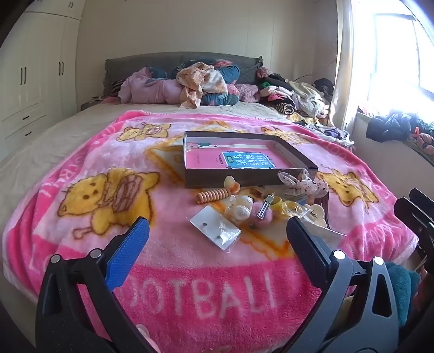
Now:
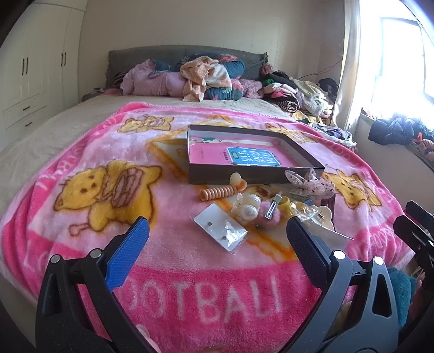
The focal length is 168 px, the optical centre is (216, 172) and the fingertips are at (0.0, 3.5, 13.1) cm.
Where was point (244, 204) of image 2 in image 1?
[237, 205]
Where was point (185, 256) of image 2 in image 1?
[182, 255]
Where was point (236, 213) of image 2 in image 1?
[230, 213]
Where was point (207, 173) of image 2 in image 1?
[203, 177]
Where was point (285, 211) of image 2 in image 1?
[278, 210]
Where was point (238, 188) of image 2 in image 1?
[232, 191]
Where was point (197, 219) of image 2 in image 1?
[193, 220]
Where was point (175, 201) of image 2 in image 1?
[172, 205]
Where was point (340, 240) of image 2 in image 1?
[333, 237]
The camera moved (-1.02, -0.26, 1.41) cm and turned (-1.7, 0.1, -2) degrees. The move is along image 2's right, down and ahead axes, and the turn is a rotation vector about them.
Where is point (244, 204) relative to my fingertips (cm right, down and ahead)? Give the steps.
Match in image 1: (237, 205)
Lens distortion: small
Without the rotation = (237, 205) rotated by (1.7, -0.1, 2) degrees = (236, 201)
Parallax in x = 236 - 244 = -8 px, too small to triangulate
Depth by eye ≈ 21.4 cm
Right of the camera = (x - centre x) · depth / focal length = (244 - 216) · 21.4 / 168 = 3.6 cm
Down from the camera = (y - centre y) · depth / focal length = (204 - 172) · 21.4 / 168 = 4.1 cm
Offset = (right, down, depth) - fingertips = (3.6, 4.1, 21.4) - (0.0, 3.5, 13.1) = (3.6, 0.6, 8.3) cm
Would closing now pinch that exact spot? no
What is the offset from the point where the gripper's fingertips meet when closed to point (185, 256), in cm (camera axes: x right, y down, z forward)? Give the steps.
Match in image 1: (182, 255)
Lens distortion: too large to triangulate
Depth by eye ≈ 17.9 cm
Right of the camera ≈ -3.7 cm
Down from the camera ≈ 9.9 cm
Offset = (right, down, depth) - fingertips = (-3.7, 9.9, 17.9) - (0.0, 3.5, 13.1) = (-3.7, 6.4, 4.8) cm
Would closing now pinch that exact spot? no
